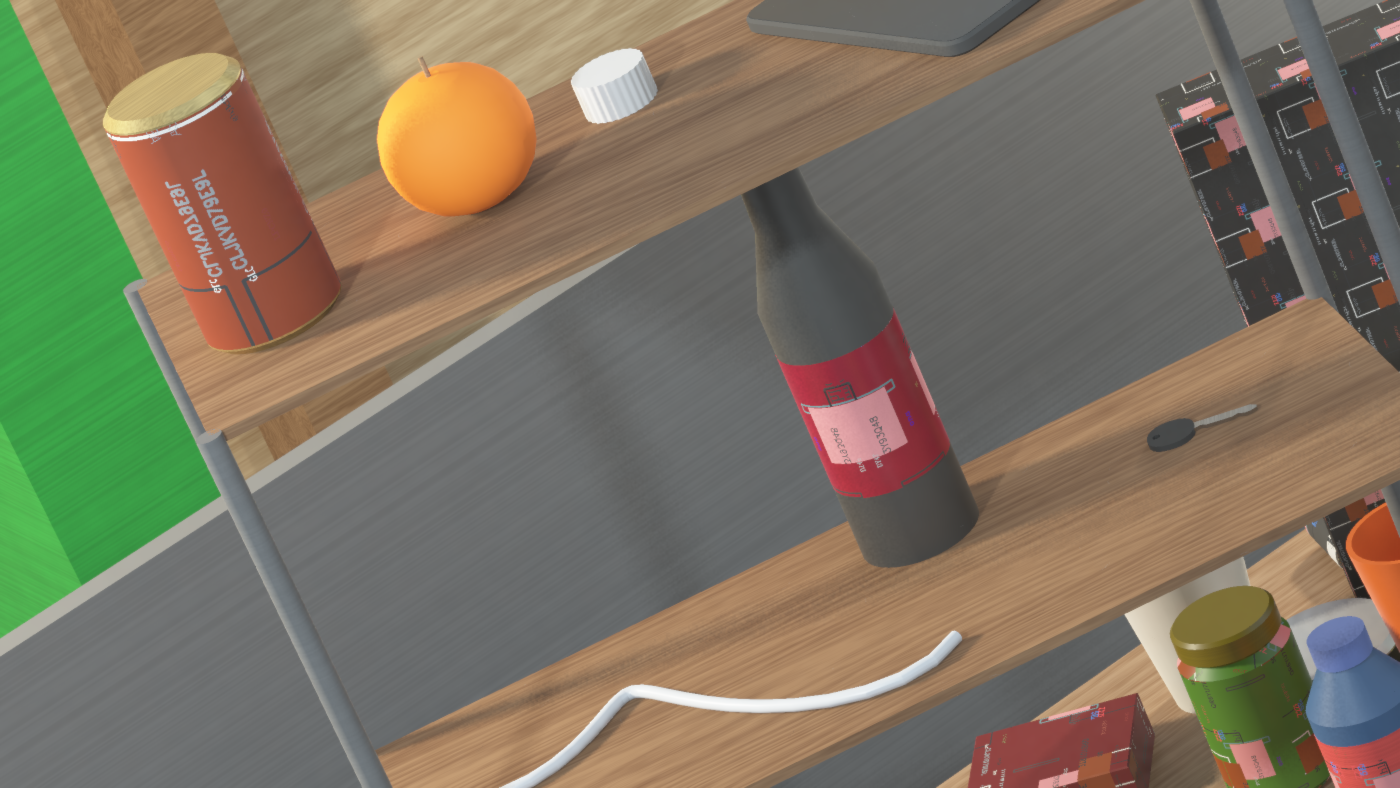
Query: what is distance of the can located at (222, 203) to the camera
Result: approximately 2.72 m
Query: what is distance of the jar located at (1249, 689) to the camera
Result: approximately 3.14 m
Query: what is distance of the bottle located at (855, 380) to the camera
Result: approximately 2.90 m
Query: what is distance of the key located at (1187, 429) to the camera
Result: approximately 2.95 m
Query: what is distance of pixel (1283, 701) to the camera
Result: approximately 3.14 m
